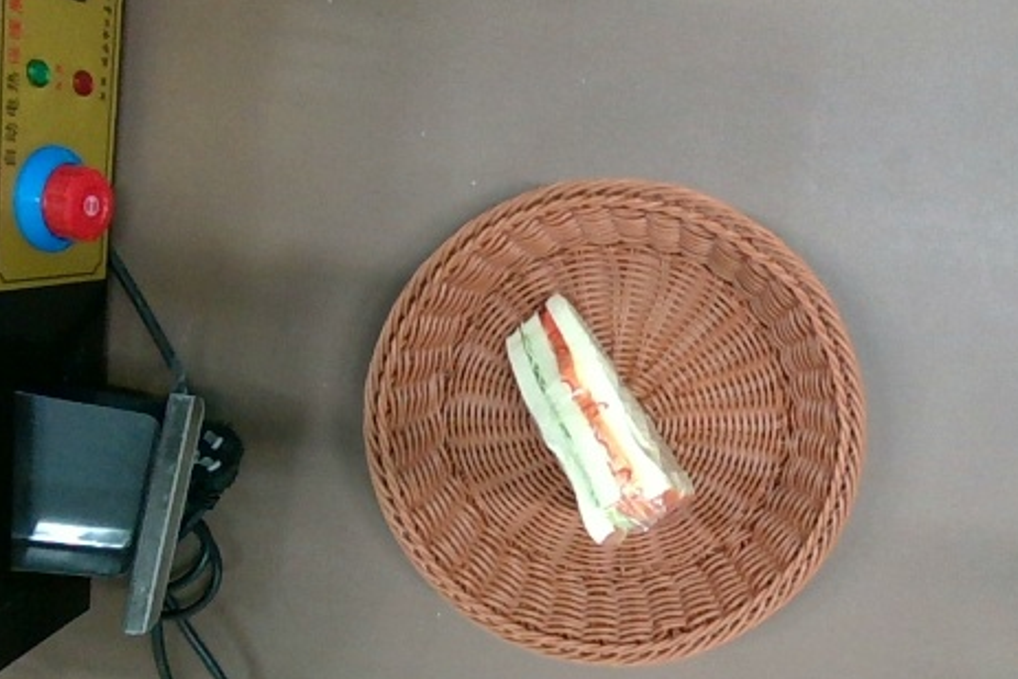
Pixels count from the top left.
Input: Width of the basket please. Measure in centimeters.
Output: approx. 29.4 cm
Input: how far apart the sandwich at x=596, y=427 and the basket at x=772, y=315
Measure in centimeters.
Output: approx. 13.6 cm
